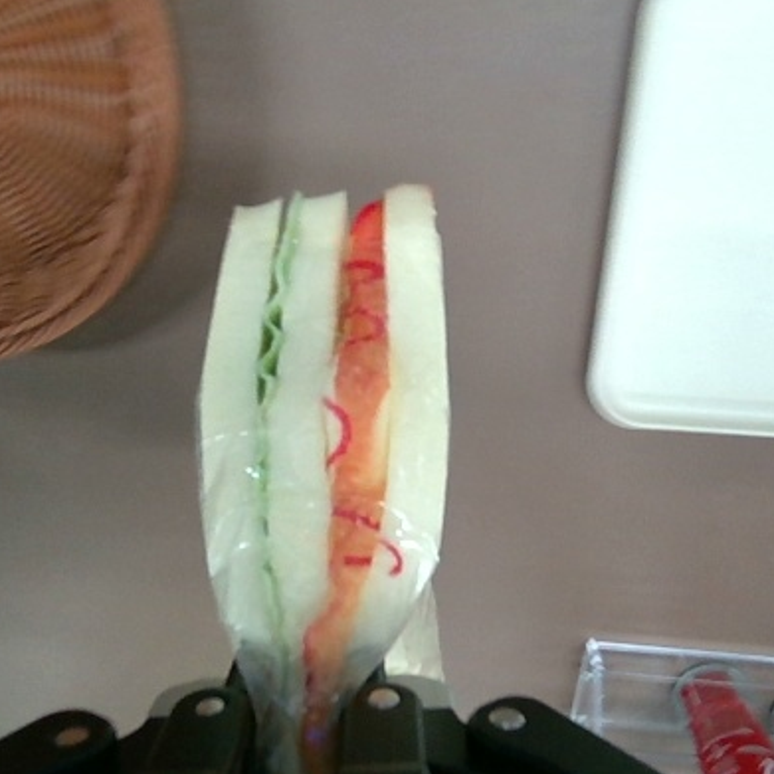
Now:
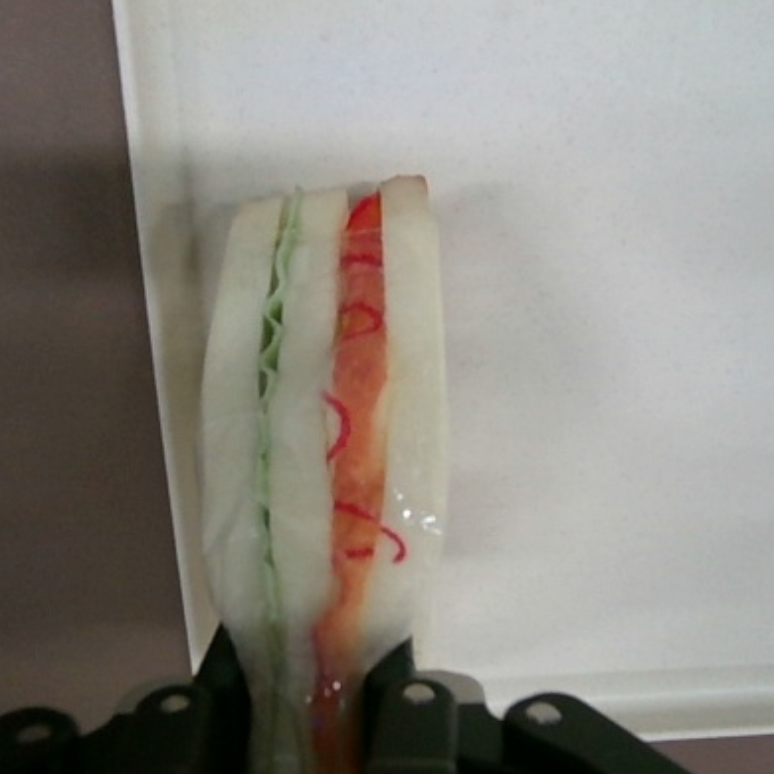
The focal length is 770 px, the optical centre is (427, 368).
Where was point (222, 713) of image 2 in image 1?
on the gripper
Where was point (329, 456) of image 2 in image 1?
moved
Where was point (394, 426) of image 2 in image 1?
moved
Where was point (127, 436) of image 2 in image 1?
[578, 244]
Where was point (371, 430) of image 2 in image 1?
moved
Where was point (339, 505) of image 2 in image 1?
moved
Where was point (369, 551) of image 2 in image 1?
moved
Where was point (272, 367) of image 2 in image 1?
moved
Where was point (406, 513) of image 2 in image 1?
moved
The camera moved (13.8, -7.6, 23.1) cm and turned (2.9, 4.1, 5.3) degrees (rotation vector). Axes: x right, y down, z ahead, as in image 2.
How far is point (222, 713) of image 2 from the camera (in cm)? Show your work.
Same point in image 1: it moves with the camera, so can't triangulate
Estimated depth ≈ 12.1 cm
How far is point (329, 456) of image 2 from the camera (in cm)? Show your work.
Same point in image 1: it moved, so can't triangulate
Estimated depth ≈ 14.2 cm
